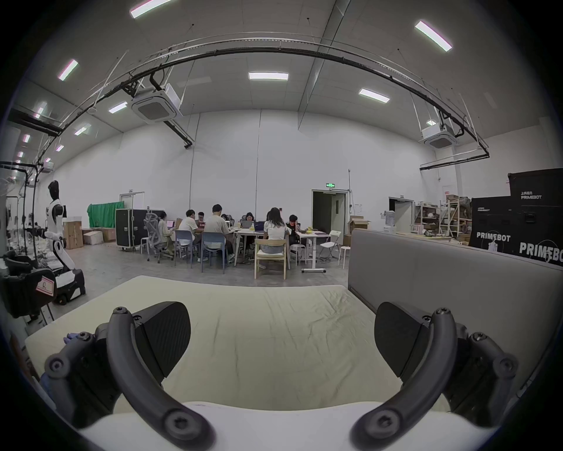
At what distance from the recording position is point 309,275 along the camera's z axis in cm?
311.3

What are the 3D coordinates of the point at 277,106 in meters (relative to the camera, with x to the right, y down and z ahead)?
(-0.155, -4.838, 5.671)

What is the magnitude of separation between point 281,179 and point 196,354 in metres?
6.06

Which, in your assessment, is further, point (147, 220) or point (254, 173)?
point (254, 173)

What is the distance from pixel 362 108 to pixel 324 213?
491.0 cm

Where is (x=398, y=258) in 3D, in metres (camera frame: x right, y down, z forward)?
(0.603, 0.169, 0.713)

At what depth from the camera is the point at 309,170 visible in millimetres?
6211

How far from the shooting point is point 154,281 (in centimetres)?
120.0

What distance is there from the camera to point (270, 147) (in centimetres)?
600.9

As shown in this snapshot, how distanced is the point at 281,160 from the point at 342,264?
4.36 metres

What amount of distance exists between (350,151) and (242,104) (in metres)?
4.93

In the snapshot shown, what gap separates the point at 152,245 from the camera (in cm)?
314.1

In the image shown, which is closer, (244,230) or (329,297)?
(329,297)

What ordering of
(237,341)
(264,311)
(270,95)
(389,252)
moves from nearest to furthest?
(237,341)
(389,252)
(264,311)
(270,95)

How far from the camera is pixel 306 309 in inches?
39.22

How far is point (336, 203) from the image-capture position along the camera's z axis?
23.178 ft

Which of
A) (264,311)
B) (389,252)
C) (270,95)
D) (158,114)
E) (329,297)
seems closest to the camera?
(389,252)

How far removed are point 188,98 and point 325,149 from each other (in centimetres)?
579.0

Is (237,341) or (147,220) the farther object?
(147,220)

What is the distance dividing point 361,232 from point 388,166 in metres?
7.62

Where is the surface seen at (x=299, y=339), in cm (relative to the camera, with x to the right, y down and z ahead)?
(9.1, 56.2, 70.3)

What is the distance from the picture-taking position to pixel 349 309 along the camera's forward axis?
95.4 cm

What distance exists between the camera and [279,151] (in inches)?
238.10
